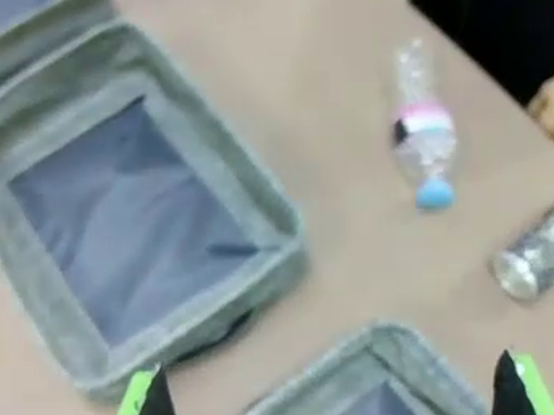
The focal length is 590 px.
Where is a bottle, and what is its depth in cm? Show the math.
Pixel: (424, 129)
Endpoints: (395, 125), (453, 125)
Apparent size = 453 - 395 = 58 px
Physical size ~ 5.4 cm
Distance = focal length * physical size / apparent size = 590 * 5.4 / 58 = 54.9 cm
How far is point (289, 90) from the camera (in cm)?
59.1
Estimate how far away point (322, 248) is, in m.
0.522
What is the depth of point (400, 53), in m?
0.565
